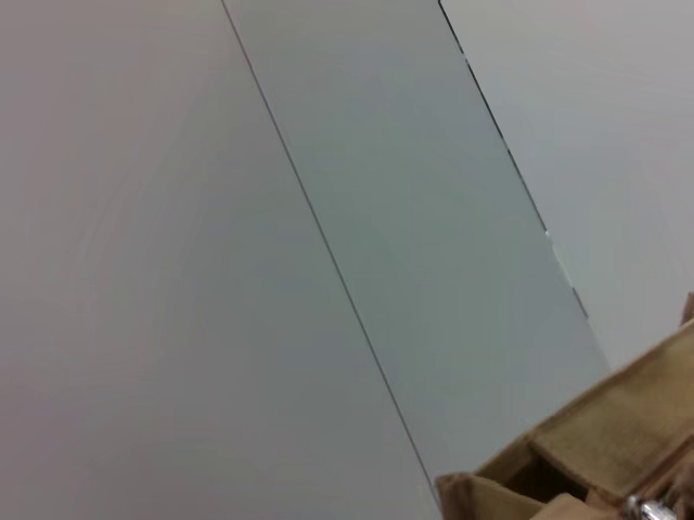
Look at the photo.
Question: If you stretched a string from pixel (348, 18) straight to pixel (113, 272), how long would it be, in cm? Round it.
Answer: About 43cm

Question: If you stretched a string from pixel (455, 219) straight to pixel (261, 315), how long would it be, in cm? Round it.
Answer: About 30cm

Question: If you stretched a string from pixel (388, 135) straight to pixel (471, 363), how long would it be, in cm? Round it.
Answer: About 25cm

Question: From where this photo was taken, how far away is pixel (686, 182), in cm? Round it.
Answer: About 76cm

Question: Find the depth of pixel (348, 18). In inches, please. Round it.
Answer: About 28in

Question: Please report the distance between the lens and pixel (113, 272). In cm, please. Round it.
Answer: About 43cm

